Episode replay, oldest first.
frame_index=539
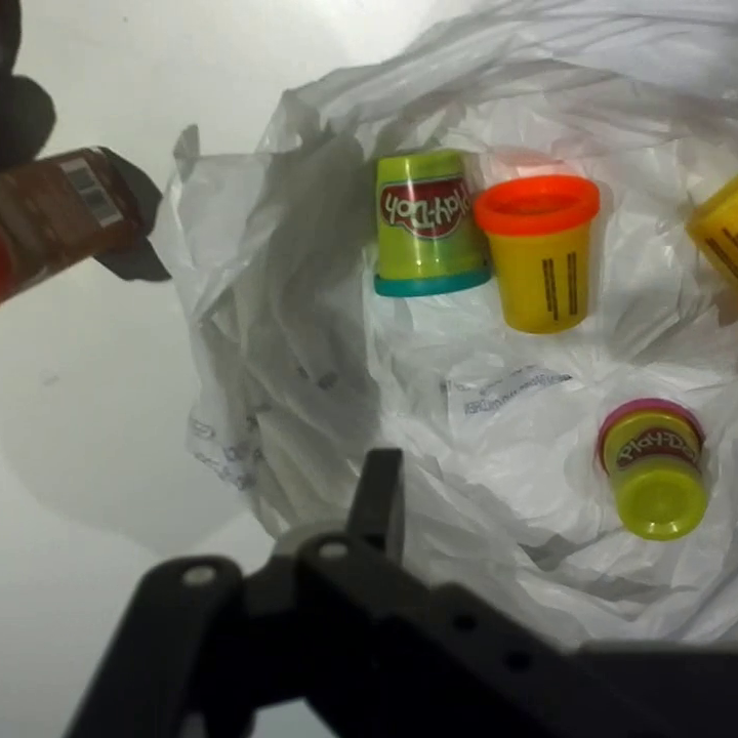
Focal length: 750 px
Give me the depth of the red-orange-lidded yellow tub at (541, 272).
I'd say 12.0 inches.
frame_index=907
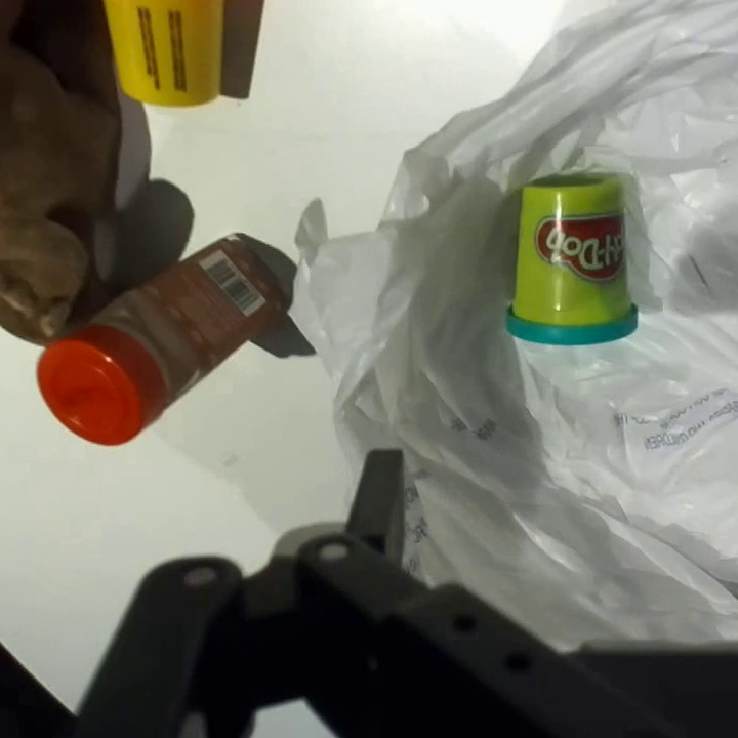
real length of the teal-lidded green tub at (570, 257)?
I'd guess 2.4 inches.
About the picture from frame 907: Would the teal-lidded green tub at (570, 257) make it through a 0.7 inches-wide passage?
no
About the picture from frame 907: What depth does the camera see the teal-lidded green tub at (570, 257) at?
Approximately 10.5 inches.
